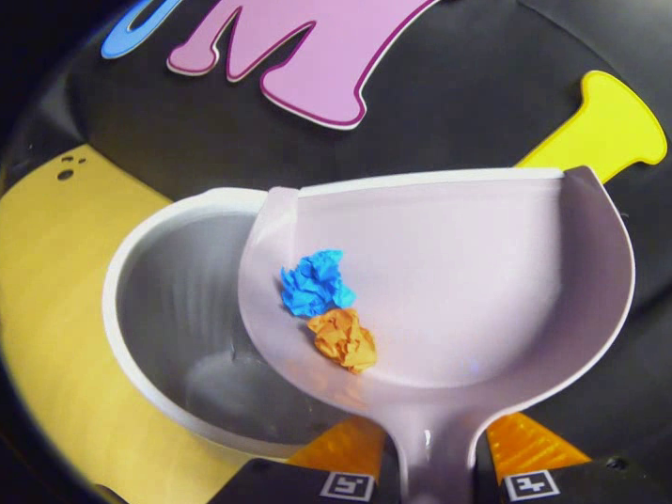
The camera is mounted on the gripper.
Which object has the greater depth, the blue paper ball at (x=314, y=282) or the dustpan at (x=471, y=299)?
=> I'd go with the blue paper ball.
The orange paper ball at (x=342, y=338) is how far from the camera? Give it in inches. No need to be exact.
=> 6 in or so.
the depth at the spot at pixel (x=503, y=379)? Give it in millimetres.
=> 102 mm from the camera.
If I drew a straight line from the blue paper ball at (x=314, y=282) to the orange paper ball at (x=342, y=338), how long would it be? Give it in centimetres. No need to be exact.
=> About 4 cm.
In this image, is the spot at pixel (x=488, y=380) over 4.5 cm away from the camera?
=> yes
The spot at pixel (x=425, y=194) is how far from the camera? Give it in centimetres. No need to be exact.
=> About 16 cm from the camera.
